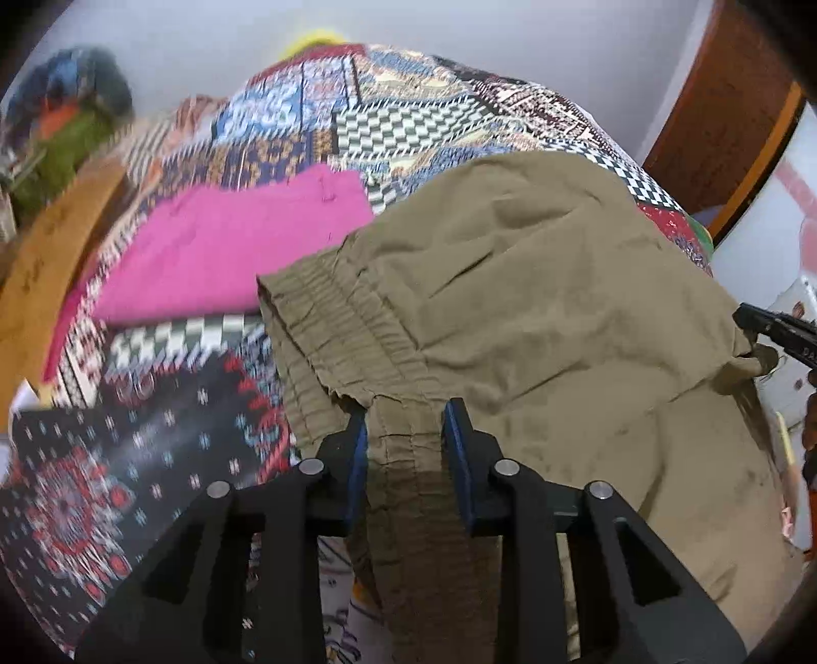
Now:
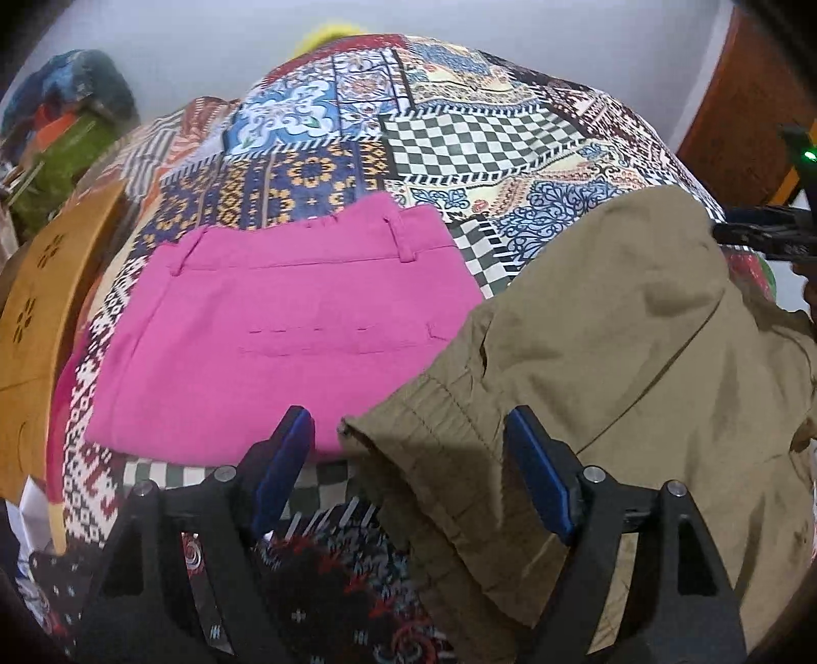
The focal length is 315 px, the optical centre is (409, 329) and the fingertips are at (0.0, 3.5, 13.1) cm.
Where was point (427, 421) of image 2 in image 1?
[302, 278]
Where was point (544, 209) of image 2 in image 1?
[438, 166]
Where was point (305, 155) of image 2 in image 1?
[272, 140]
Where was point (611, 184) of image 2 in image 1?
[498, 145]
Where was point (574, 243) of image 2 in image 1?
[444, 180]
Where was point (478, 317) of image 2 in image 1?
[361, 227]
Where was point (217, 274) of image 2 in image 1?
[201, 212]
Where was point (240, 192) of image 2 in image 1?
[223, 167]
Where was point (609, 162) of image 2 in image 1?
[504, 130]
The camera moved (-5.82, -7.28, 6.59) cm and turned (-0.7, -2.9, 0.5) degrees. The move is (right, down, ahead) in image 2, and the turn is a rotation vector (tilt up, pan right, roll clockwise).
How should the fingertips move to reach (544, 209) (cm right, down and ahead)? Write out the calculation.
Match in image 1: (438, 166)
Lens distortion: too large to triangulate
Depth by eye ≈ 20.1 cm
Right of the camera ≈ 9.8 cm
Down from the camera ≈ -8.7 cm
Offset = (right, down, depth) - fingertips = (9.8, -8.7, 20.1) - (0.0, 3.5, 13.1) = (9.8, -12.2, 7.0) cm
Would the fingertips close on that exact spot? no
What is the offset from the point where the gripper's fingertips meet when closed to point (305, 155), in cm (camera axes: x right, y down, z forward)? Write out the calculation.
Match in image 1: (272, 140)
Lens distortion: too large to triangulate
Depth by eye ≈ 24.9 cm
Right of the camera ≈ -9.7 cm
Down from the camera ≈ -16.2 cm
Offset = (right, down, depth) - fingertips = (-9.7, -16.2, 24.9) - (0.0, 3.5, 13.1) = (-9.7, -19.7, 11.8) cm
Would the fingertips close on that exact spot? no
